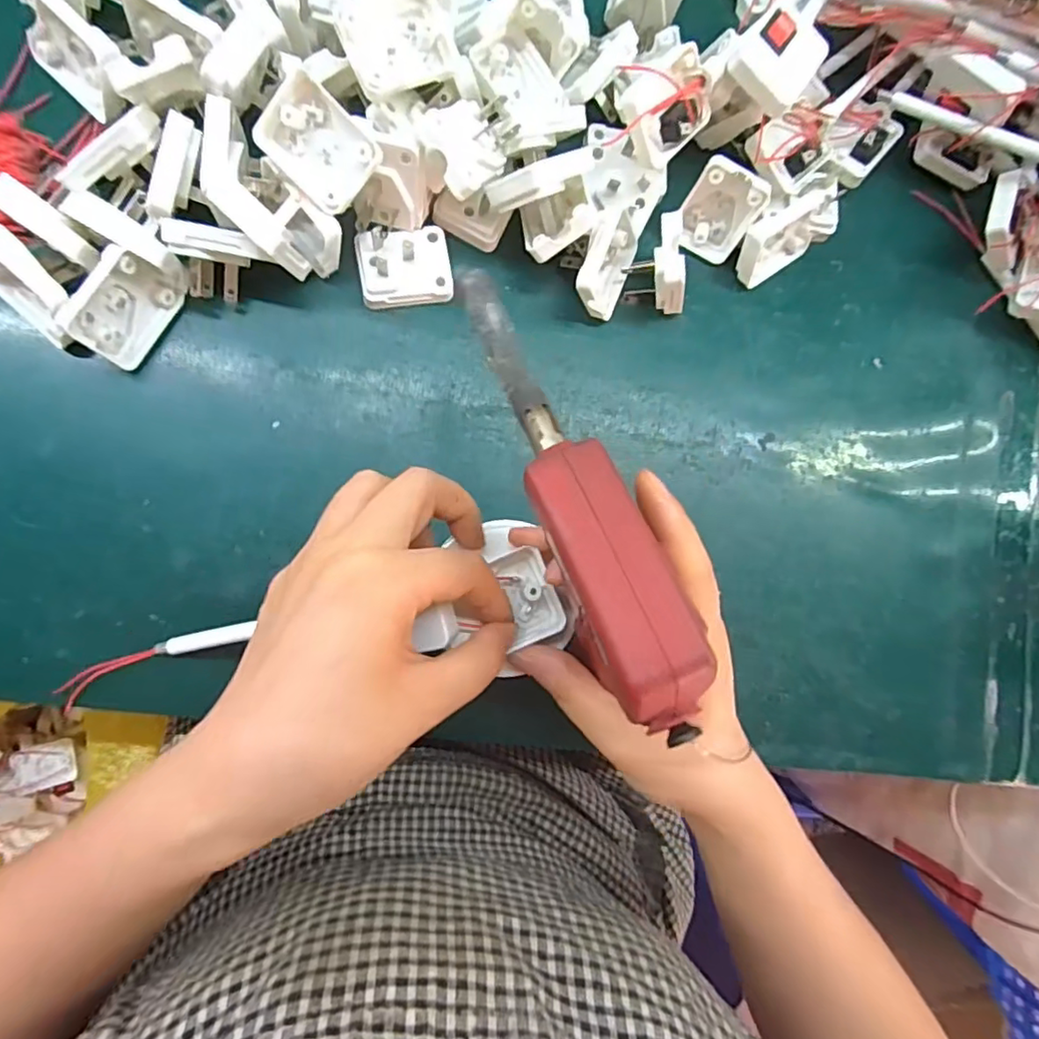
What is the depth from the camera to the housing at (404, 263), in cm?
31.3
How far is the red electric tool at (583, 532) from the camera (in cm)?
20.2
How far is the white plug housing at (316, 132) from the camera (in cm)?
27.6
